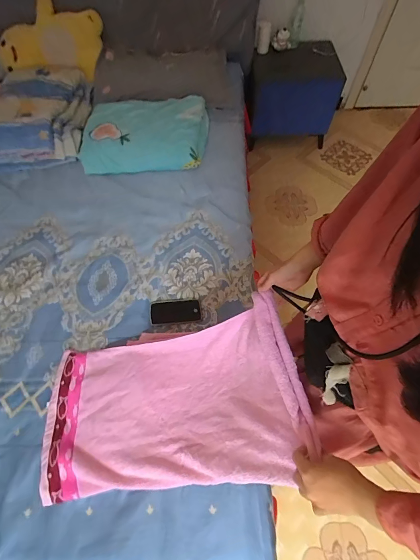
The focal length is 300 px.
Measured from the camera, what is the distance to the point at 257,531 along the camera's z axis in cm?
75.5

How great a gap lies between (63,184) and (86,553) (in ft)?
4.325

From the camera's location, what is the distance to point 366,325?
365 mm

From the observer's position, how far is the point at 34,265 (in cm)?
113.0

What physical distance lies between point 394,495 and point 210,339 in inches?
19.57

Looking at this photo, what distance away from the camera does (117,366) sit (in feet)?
2.950

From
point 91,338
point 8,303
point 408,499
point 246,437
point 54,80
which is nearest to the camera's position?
point 408,499

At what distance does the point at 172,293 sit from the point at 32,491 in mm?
642

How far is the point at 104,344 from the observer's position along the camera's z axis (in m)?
0.938

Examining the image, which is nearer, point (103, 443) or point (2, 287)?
point (103, 443)

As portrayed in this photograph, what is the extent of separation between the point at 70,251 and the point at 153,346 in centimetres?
52.9

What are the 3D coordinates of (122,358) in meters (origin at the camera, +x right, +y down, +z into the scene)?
(-0.261, 0.232, 0.905)

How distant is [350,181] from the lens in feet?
6.815

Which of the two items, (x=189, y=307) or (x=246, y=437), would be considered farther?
(x=189, y=307)

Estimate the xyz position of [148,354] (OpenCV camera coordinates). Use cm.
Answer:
(-18.1, 21.8, 89.4)

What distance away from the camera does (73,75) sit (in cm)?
179.8

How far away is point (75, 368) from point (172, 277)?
416 mm

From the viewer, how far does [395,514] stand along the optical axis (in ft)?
1.219

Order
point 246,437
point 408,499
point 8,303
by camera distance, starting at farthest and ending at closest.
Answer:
point 8,303 → point 246,437 → point 408,499

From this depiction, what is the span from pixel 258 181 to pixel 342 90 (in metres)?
1.145

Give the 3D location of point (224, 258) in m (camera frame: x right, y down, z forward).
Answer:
(0.055, -0.080, 1.111)

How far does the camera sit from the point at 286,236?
5.984ft

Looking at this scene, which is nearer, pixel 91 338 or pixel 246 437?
pixel 246 437
